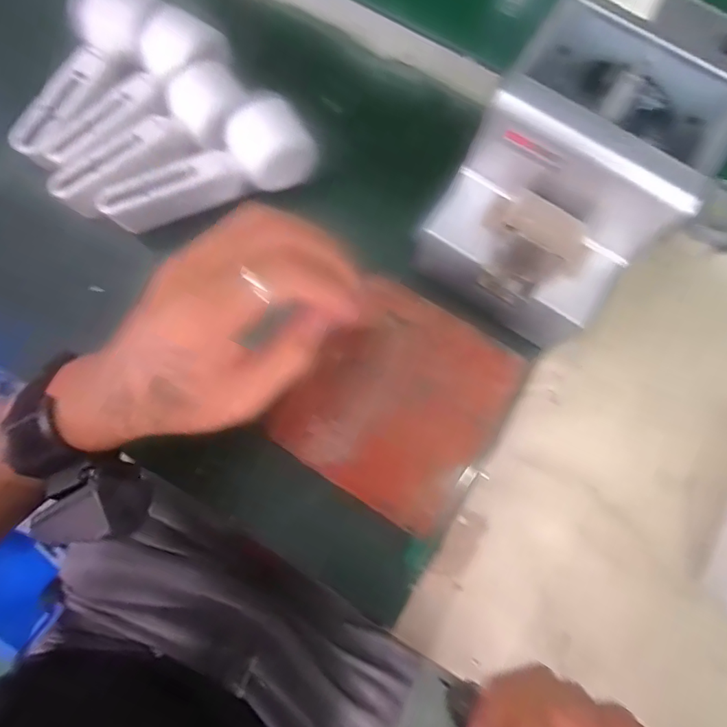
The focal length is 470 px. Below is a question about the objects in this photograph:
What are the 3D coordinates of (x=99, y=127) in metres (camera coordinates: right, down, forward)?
(-0.205, -0.183, 0.357)

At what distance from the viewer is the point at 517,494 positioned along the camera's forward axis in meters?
0.354

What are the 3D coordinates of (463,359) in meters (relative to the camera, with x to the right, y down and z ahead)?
(0.072, -0.003, 0.335)

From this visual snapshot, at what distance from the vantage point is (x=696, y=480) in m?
0.350

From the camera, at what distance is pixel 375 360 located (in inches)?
13.18

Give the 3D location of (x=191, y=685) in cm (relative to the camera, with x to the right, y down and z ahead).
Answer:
(-14.4, 26.9, 40.6)

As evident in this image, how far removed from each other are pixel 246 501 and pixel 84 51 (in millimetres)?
370

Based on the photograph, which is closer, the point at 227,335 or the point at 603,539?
the point at 227,335

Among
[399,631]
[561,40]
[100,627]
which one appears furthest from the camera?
[100,627]

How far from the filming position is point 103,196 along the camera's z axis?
34.9 cm

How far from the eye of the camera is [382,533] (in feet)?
1.305

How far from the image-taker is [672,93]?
0.909 ft

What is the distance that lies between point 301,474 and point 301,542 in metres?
0.054

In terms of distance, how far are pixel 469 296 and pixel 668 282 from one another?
0.566ft

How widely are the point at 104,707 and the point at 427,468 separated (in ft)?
1.035

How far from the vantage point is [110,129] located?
0.360m

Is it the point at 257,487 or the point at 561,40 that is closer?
the point at 561,40

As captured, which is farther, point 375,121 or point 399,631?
point 375,121

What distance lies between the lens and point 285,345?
24.2 centimetres

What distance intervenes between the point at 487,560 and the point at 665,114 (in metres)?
0.320

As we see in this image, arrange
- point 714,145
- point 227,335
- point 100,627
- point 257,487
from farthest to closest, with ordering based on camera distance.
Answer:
point 100,627 → point 257,487 → point 714,145 → point 227,335

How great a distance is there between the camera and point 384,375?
0.336 m

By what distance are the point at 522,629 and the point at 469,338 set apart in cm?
20.7
